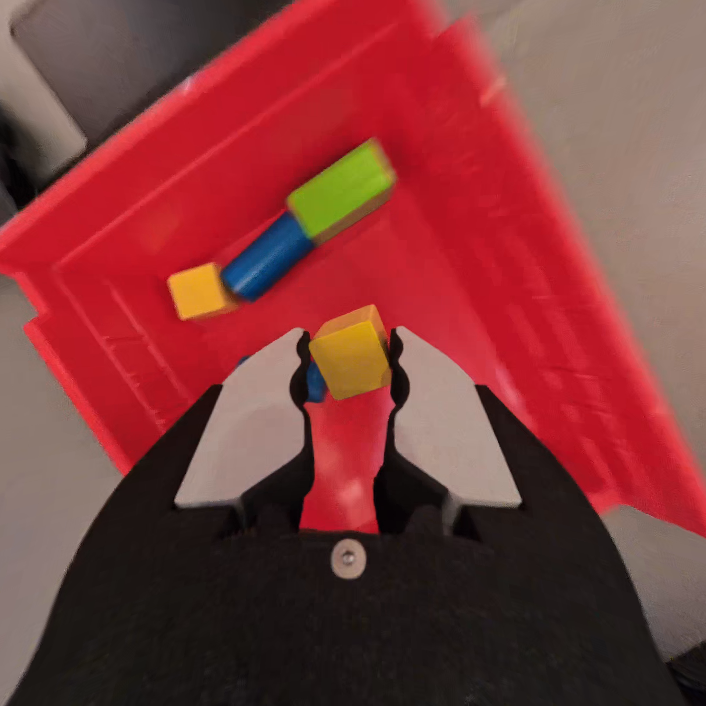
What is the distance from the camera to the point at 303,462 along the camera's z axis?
71mm

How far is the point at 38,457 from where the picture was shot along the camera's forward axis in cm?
24.6

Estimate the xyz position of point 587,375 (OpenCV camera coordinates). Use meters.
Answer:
(0.119, 0.012, 0.151)

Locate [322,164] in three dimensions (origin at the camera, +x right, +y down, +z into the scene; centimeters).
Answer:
(-2.0, -12.3, 19.3)

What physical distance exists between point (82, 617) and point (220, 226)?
7.74 inches

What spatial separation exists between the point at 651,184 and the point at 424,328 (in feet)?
0.610

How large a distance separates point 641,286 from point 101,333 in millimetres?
352

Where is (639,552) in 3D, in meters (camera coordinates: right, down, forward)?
(0.231, 0.161, 0.239)

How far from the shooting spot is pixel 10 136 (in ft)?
0.700

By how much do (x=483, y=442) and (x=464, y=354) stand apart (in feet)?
0.529

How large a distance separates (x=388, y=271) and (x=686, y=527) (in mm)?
212

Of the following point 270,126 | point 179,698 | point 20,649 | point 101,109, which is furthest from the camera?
point 20,649

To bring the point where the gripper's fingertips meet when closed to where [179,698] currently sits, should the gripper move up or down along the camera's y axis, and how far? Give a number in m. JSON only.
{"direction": "down", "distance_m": 0.052}

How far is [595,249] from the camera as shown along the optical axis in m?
0.215

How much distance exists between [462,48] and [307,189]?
0.101 meters

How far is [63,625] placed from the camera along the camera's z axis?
45 millimetres

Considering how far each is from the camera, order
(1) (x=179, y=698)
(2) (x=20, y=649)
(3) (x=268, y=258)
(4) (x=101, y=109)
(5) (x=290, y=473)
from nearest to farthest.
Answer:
(1) (x=179, y=698)
(5) (x=290, y=473)
(3) (x=268, y=258)
(4) (x=101, y=109)
(2) (x=20, y=649)

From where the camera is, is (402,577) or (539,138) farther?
(539,138)

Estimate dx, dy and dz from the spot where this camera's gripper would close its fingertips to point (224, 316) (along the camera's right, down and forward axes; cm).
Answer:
(-9.7, -1.8, 8.4)

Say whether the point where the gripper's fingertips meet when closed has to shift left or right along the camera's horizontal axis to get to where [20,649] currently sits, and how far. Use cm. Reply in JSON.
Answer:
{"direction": "left", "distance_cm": 29.9}

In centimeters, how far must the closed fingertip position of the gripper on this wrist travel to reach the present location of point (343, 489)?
15.4

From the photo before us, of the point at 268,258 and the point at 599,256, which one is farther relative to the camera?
the point at 599,256

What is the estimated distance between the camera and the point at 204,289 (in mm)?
196

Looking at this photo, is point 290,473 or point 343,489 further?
point 343,489

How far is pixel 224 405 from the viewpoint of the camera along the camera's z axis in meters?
0.085

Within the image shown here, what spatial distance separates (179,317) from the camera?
0.217 meters

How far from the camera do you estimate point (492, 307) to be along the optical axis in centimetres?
19.4
